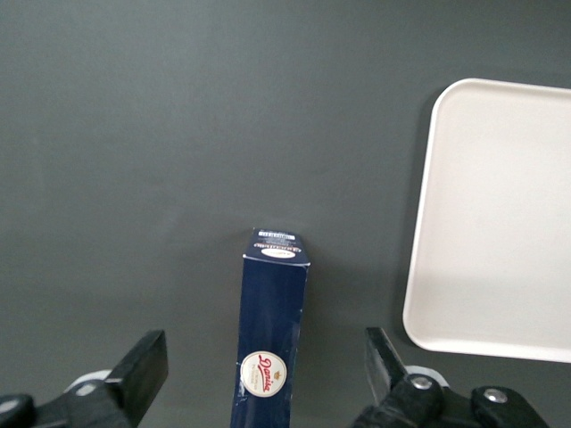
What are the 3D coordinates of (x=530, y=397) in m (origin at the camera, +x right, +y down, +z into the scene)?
(0.240, 0.177, 0.341)

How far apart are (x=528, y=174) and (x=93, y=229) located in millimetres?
401

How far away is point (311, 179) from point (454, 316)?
0.621ft

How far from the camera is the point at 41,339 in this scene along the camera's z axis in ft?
1.060

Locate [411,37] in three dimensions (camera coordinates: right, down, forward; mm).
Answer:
(109, -160, 304)

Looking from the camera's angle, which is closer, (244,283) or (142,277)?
(244,283)

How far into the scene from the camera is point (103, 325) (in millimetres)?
323

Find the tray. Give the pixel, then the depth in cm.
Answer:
(499, 224), 32.0 cm

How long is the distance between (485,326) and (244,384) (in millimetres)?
249

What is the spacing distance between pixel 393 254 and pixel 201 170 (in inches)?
7.59

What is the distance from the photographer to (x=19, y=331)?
32.2cm

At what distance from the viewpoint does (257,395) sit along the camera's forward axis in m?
0.210

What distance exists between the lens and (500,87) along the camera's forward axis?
30.7 cm

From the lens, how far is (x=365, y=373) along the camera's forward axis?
0.335 meters

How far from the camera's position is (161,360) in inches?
5.74

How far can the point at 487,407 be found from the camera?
0.090m

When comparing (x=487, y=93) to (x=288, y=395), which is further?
(x=487, y=93)
